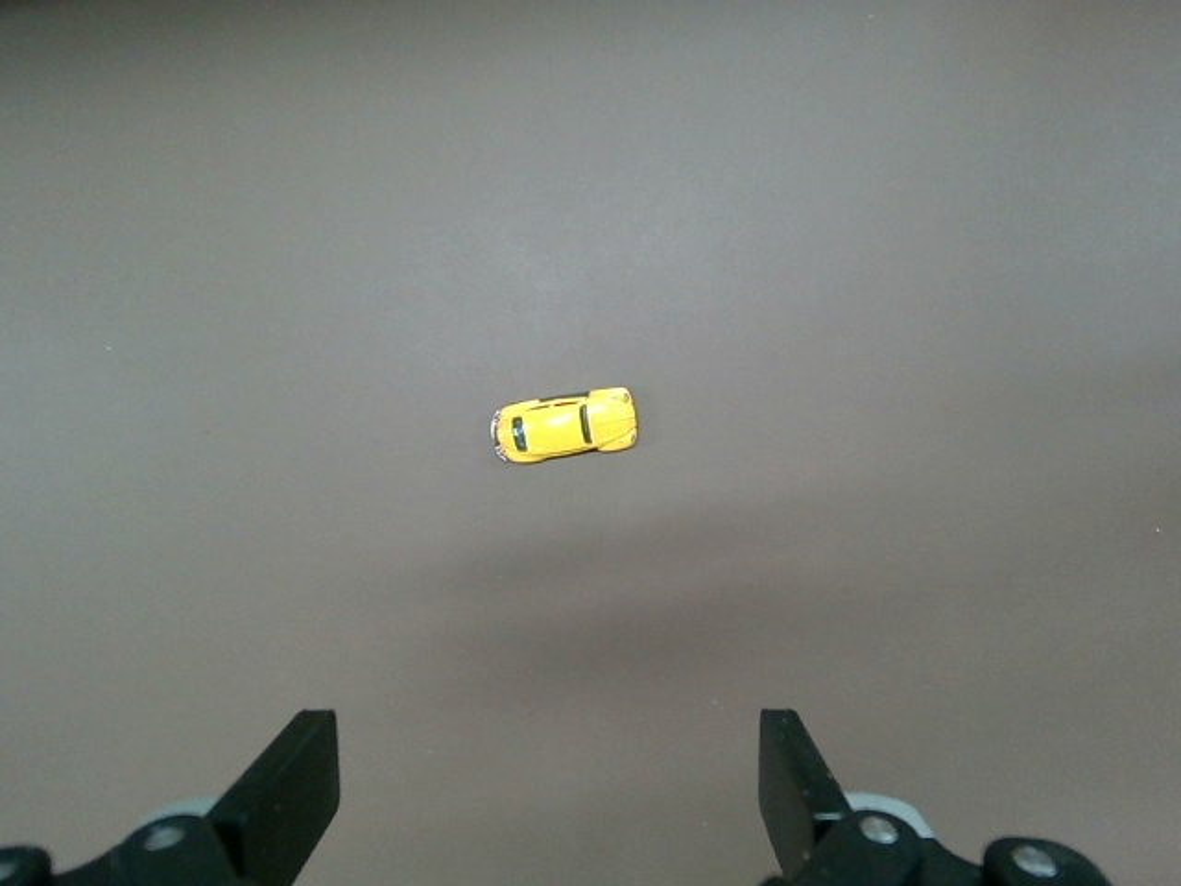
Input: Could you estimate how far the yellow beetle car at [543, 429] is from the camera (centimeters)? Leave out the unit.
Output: 53.3
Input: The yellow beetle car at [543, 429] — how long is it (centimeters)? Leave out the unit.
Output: 11.2
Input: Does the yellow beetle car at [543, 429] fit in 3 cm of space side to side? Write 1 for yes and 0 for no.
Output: 0
